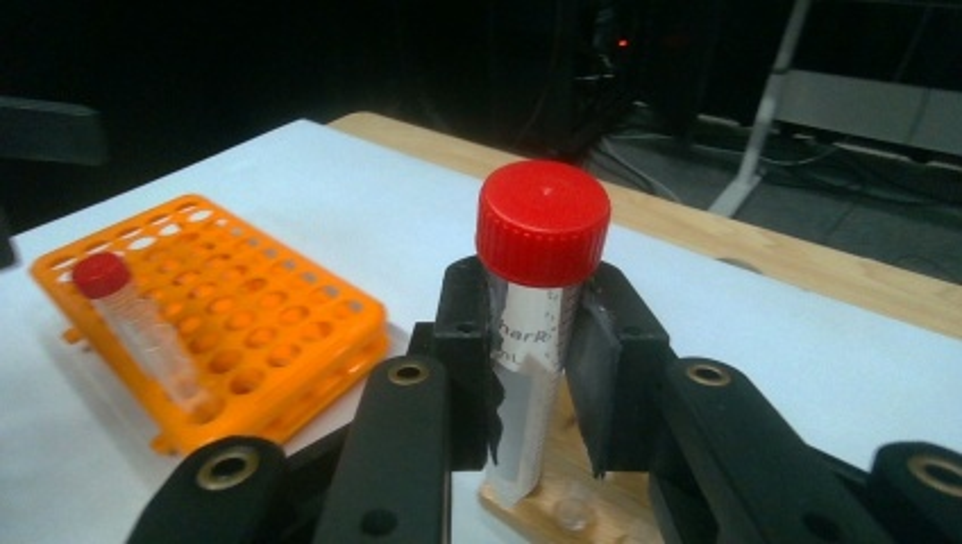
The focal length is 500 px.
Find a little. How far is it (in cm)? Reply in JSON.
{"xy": [137, 329], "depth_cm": 21.5}
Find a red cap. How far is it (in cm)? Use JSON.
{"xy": [543, 227], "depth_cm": 6.2}
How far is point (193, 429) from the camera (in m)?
0.232
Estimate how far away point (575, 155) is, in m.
1.836
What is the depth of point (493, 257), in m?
0.068
